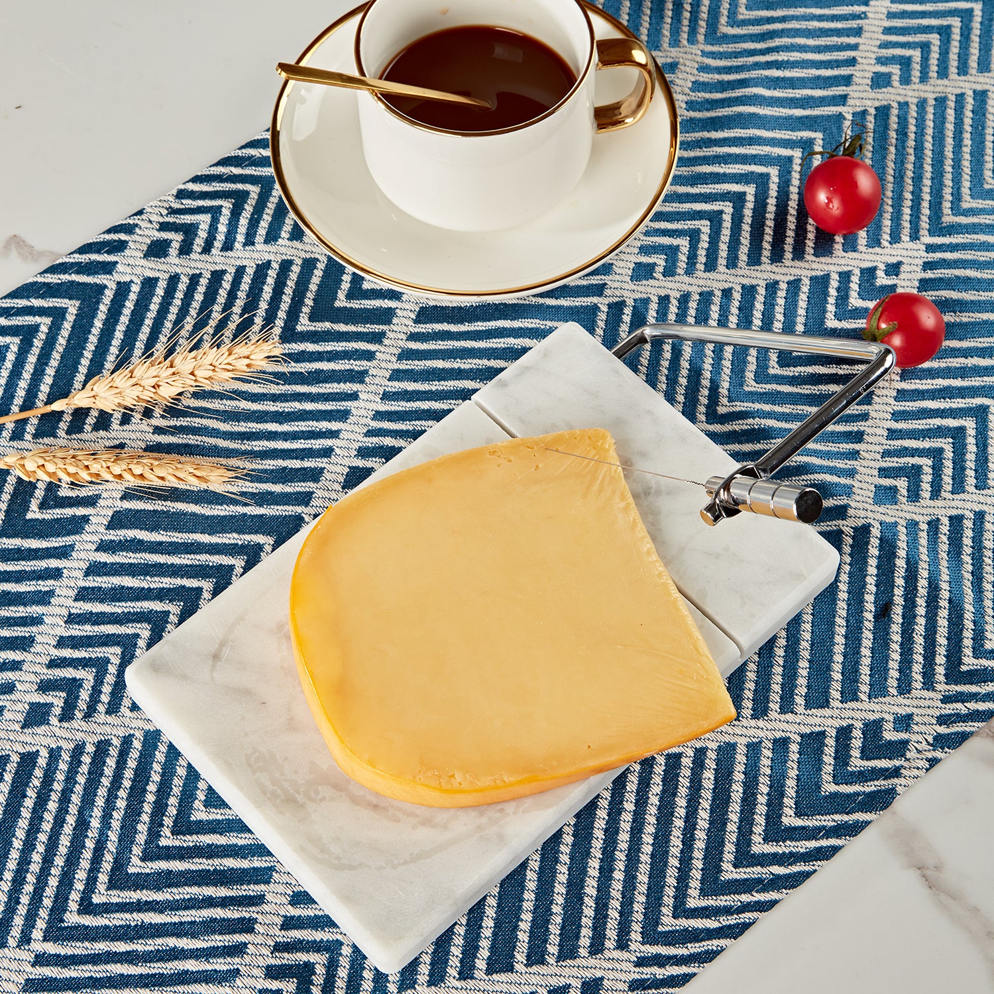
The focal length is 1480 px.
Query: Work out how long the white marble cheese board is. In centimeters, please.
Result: 22.9
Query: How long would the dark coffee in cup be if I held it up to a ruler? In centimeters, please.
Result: 6.0
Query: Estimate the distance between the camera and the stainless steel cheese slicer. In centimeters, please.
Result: 50.8
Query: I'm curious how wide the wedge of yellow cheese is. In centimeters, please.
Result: 12.9
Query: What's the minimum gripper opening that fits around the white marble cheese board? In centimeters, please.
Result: 14.8
